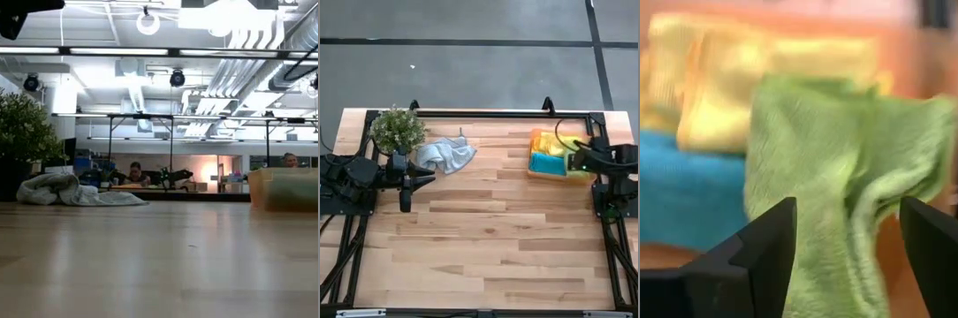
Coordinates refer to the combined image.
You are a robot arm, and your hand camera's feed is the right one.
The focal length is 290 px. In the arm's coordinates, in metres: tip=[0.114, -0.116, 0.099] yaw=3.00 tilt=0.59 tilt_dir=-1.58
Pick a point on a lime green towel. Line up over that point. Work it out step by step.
Lime green towel: pixel (837, 159)
Where the gripper would land: (852, 213)
Error right in the picture: about -0.007 m
Error up in the picture: about 0.027 m
Picture right, in the arm's axes = (cos(yaw), sin(yaw)) = (cos(3.00), sin(3.00)) = (-0.990, 0.141)
Picture up, in the arm's axes = (-sin(yaw), cos(yaw)) = (-0.141, -0.990)
Move = error right * picture right + error up * picture up = -0.007 * (-0.990, 0.141) + 0.027 * (-0.141, -0.990) = (0.003, -0.028) m
New position = tip + move = (0.114, -0.116) + (0.003, -0.028) = (0.117, -0.144) m
Length of the move = sqrt(0.003^2 + (-0.028)^2) = 0.028 m
Already lined up (within 0.02 m)? 0.028 >= 0.02, so no
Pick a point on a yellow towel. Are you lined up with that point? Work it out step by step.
Yellow towel: pixel (713, 79)
Where the gripper would land: (852, 213)
Error right in the picture: about -0.088 m
Error up in the picture: about 0.087 m
Picture right, in the arm's axes = (cos(yaw), sin(yaw)) = (cos(3.00), sin(3.00)) = (-0.990, 0.141)
Picture up, in the arm's axes = (-sin(yaw), cos(yaw)) = (-0.141, -0.990)
Move = error right * picture right + error up * picture up = -0.088 * (-0.990, 0.141) + 0.087 * (-0.141, -0.990) = (0.075, -0.099) m
New position = tip + move = (0.114, -0.116) + (0.075, -0.099) = (0.189, -0.215) m
Length of the move = sqrt(0.075^2 + (-0.099)^2) = 0.124 m
Lined up (within 0.02 m)? 0.124 >= 0.02, so no
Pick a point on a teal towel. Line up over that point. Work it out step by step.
Teal towel: pixel (643, 185)
Where the gripper would land: (852, 213)
Error right in the picture: about -0.134 m
Error up in the picture: about 0.019 m
Picture right, in the arm's axes = (cos(yaw), sin(yaw)) = (cos(3.00), sin(3.00)) = (-0.990, 0.141)
Picture up, in the arm's axes = (-sin(yaw), cos(yaw)) = (-0.141, -0.990)
Move = error right * picture right + error up * picture up = -0.134 * (-0.990, 0.141) + 0.019 * (-0.141, -0.990) = (0.130, -0.038) m
New position = tip + move = (0.114, -0.116) + (0.130, -0.038) = (0.244, -0.154) m
Length of the move = sqrt(0.130^2 + (-0.038)^2) = 0.135 m
Already lined up (within 0.02 m)? 0.135 >= 0.02, so no
